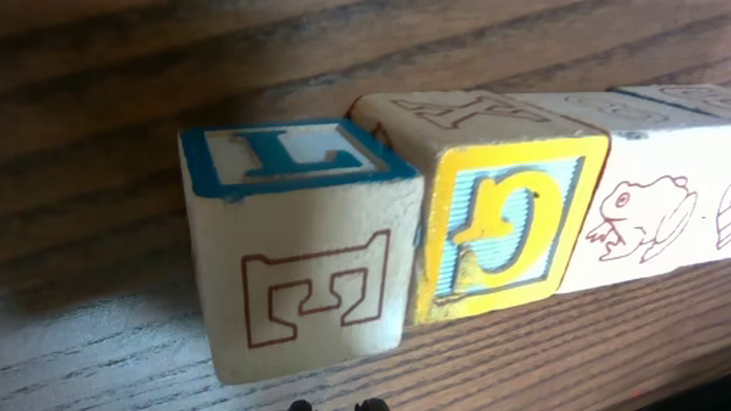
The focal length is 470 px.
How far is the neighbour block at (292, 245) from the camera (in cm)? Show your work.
Physical span ≈ 2.9 cm
Edges: (195, 258), (416, 229)
Apparent span = √((416 - 195)² + (258 - 229)²) = 223 px
Distance from the camera = focal length × physical span / apparent span = 470 × 2.9 / 223 = 6.1 cm
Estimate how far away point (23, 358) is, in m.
0.087
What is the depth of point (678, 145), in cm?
7.4
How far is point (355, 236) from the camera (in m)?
0.061
